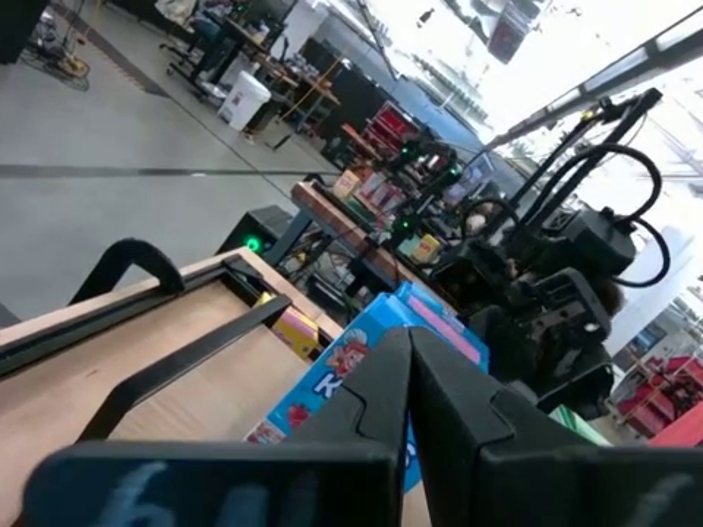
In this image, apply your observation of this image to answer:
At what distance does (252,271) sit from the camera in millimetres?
807

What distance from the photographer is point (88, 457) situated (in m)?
0.035

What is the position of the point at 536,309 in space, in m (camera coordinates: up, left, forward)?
(-0.036, -0.143, 0.360)

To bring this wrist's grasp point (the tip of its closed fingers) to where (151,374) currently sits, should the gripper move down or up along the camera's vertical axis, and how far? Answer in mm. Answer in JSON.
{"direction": "down", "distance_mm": 33}

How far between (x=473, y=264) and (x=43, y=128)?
3084 millimetres

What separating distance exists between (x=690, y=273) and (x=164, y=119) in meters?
5.036

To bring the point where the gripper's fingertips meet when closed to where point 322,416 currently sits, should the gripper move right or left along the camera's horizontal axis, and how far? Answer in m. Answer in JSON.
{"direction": "left", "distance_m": 0.018}

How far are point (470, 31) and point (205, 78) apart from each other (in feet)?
9.519

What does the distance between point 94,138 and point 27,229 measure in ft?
4.310

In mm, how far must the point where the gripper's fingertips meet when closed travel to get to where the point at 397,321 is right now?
112

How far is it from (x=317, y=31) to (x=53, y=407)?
17.680 ft

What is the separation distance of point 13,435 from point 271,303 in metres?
0.210

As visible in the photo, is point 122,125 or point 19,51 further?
point 122,125

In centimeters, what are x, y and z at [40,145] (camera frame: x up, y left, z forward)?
(62.7, 165.4, 257.3)

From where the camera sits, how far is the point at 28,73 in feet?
10.461

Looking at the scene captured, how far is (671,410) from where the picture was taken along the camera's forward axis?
4.373m

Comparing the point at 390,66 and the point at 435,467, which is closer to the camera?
the point at 435,467

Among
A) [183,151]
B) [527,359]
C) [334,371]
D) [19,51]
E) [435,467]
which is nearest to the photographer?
[435,467]

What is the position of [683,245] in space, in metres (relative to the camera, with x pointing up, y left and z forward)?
(0.172, -3.101, 4.283)

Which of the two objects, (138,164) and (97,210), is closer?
(97,210)

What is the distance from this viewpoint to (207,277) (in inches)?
27.88

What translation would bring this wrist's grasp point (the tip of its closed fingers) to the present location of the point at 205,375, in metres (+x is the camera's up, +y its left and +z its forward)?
(-0.051, 0.107, 0.196)

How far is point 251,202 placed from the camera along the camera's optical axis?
406.7 cm

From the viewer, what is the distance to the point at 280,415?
0.232 meters

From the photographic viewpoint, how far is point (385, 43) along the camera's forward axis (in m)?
4.941

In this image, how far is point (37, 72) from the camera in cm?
327.8

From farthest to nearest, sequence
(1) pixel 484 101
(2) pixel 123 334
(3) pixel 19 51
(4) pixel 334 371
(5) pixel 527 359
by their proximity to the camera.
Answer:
1. (1) pixel 484 101
2. (3) pixel 19 51
3. (2) pixel 123 334
4. (5) pixel 527 359
5. (4) pixel 334 371
